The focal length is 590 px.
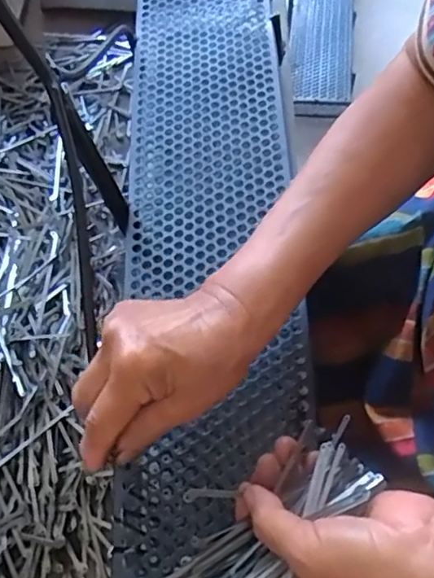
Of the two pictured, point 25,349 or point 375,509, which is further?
point 25,349

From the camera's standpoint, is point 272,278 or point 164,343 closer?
point 164,343

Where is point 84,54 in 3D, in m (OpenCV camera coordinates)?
(-0.162, -0.287, 0.717)

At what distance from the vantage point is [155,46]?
0.596m

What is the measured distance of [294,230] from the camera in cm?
37.0

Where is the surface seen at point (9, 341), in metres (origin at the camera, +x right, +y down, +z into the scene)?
(-0.173, 0.044, 0.493)

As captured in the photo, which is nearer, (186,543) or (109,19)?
(186,543)

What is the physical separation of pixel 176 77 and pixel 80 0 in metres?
0.263

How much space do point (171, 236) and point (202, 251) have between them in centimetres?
3.1

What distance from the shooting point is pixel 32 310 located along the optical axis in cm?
51.7

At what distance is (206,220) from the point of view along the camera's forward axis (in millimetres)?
500

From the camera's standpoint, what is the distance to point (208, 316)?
1.143 ft

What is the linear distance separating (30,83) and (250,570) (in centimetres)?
58.7

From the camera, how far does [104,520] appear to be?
466 millimetres

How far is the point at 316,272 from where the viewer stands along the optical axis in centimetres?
37.3

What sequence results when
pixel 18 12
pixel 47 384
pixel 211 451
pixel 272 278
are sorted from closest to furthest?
pixel 272 278, pixel 211 451, pixel 47 384, pixel 18 12

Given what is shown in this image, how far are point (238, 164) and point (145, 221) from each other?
0.097 meters

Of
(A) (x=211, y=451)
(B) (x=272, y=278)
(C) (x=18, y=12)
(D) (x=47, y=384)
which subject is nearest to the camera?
(B) (x=272, y=278)

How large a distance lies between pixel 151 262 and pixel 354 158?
18.8 cm

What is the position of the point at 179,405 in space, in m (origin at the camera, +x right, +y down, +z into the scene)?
(-0.021, 0.066, 0.335)

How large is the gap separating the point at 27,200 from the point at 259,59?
0.888 ft

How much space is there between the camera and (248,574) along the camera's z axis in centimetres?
32.5

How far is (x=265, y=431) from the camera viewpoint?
15.81 inches
